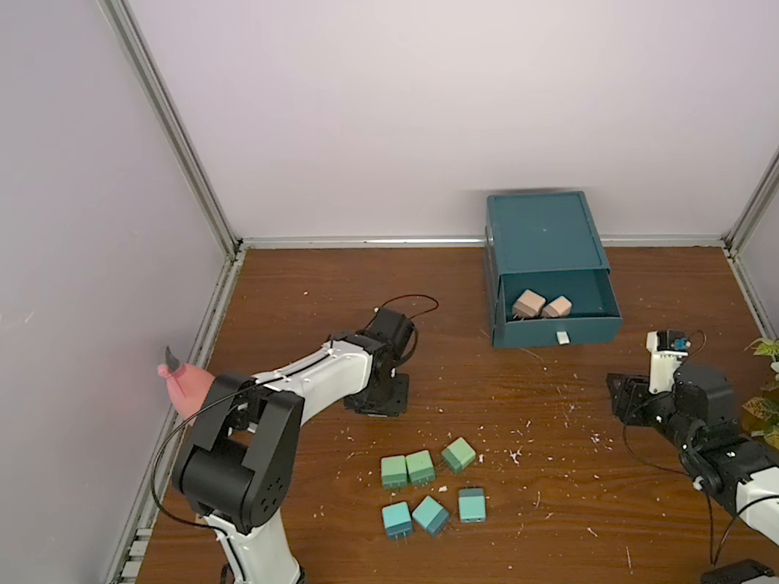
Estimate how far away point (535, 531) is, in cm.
83.3
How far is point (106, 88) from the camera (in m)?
0.945
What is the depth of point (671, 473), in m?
0.650
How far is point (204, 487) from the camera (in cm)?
49.5
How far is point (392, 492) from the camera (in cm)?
86.6
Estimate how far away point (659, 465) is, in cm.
65.6
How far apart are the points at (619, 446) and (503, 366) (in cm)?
25.0
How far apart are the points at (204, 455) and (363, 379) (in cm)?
22.0
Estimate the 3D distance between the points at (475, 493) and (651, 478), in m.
0.298
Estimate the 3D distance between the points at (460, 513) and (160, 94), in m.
0.894
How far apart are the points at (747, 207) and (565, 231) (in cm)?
51.4
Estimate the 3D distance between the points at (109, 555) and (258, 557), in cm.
47.6
